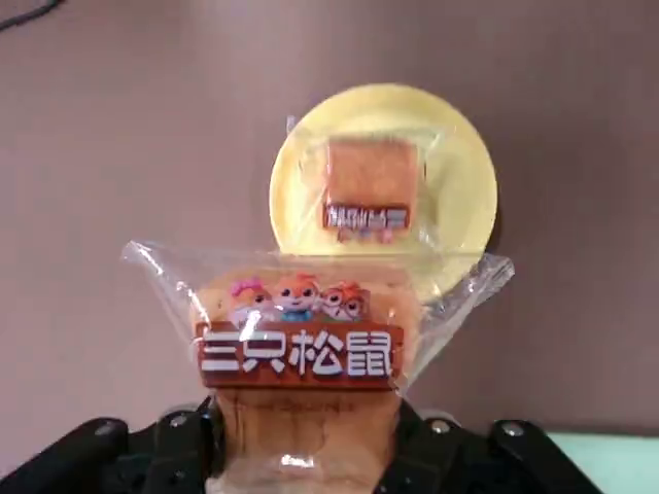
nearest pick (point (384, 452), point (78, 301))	Point (384, 452).
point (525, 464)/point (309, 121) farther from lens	Point (309, 121).
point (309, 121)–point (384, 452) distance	296 millimetres.
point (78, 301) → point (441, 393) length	336 millimetres.
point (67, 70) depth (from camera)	373 millimetres.
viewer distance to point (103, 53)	371 millimetres.
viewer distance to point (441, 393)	338 millimetres.
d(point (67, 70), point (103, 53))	39 millimetres.
